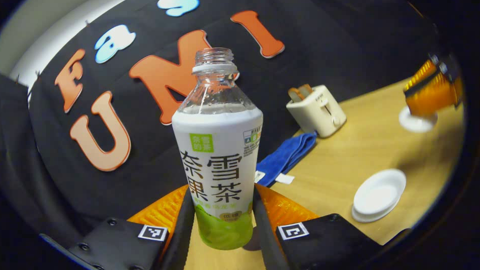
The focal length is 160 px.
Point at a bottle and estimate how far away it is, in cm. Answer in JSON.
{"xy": [216, 121], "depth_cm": 8.0}
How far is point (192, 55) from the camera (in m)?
0.52
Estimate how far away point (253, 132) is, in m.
0.09
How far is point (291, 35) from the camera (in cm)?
61.9
